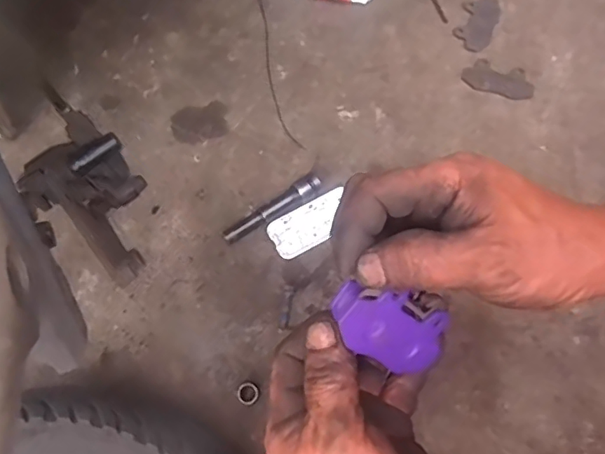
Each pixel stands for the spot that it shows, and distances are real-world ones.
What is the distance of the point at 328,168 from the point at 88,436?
1.087ft

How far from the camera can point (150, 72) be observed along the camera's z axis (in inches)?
23.95

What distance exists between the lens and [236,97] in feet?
1.971

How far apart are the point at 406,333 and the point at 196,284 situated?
0.289 meters

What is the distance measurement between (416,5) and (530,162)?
23.1 cm

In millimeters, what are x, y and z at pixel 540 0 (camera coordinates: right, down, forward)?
(276, -263, 650)

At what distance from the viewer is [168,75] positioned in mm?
608

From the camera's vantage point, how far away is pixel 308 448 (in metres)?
0.246

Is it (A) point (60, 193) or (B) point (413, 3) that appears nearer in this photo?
(A) point (60, 193)

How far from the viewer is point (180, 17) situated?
629 mm

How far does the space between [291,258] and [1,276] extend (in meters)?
0.357

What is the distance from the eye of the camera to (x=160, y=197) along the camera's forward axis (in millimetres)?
557

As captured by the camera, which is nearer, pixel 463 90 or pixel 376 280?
pixel 376 280

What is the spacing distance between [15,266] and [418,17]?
0.559 m

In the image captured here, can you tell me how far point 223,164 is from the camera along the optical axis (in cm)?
57.5

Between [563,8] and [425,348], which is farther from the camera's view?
[563,8]

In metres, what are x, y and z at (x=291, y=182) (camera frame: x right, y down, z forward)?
(-0.012, -0.046, 0.571)

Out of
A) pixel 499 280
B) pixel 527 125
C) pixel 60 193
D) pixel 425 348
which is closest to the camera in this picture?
pixel 499 280

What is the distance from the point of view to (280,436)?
266 millimetres

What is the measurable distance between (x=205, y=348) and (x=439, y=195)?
0.327 m

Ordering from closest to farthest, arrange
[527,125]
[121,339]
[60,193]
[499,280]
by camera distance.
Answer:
1. [499,280]
2. [60,193]
3. [121,339]
4. [527,125]

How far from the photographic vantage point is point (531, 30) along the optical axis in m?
0.637

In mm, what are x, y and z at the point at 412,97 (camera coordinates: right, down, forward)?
(121, -143, 613)
